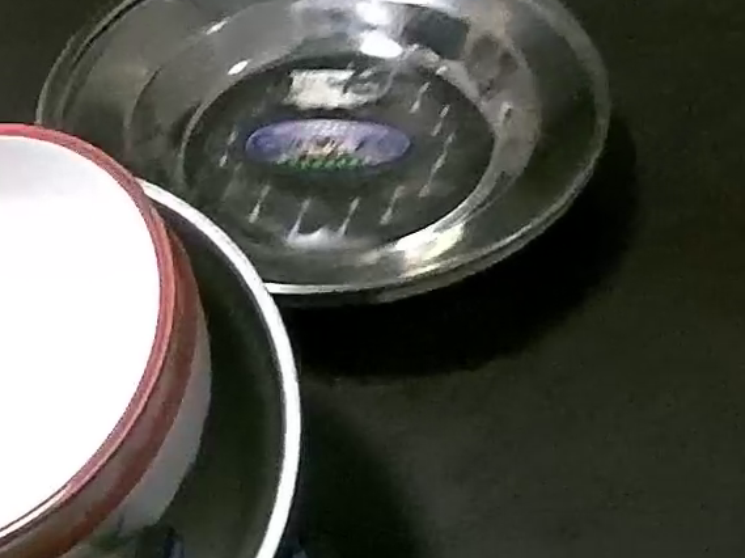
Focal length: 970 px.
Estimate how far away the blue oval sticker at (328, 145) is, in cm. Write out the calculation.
Actual size: about 5.0 cm
Opposite edges: (245, 142), (409, 149)
Size in the image = sqrt((409 - 245)^2 + (149 - 142)^2) = 164 px
Depth = focal length * actual size / size in the image = 970 * 5.0 / 164 = 29.6 cm
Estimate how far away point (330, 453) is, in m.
0.239
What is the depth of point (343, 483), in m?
0.233
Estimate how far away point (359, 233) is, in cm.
26.3
